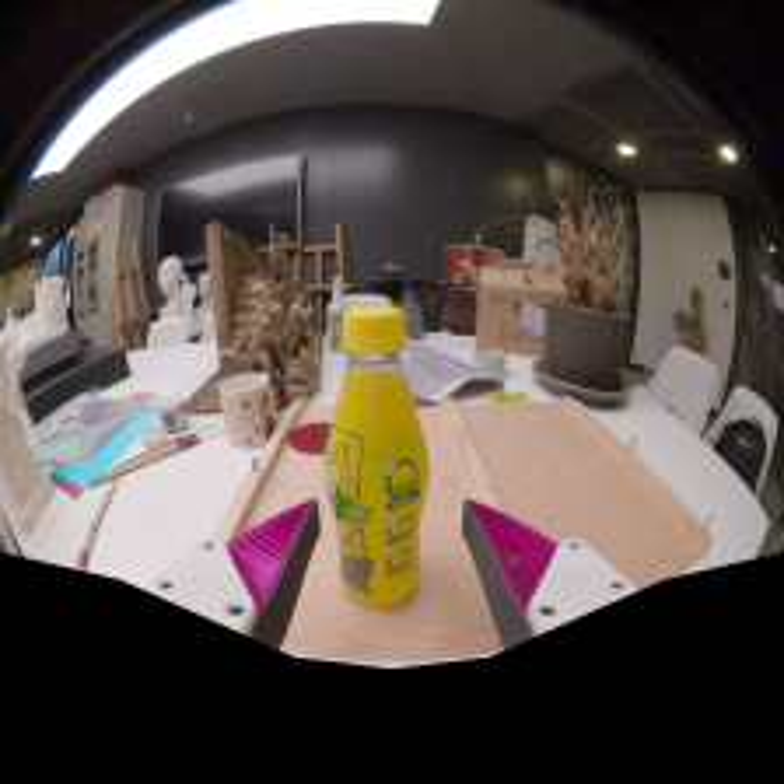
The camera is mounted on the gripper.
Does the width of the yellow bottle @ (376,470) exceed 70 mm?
Nope.
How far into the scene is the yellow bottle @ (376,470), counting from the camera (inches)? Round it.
About 6 in.
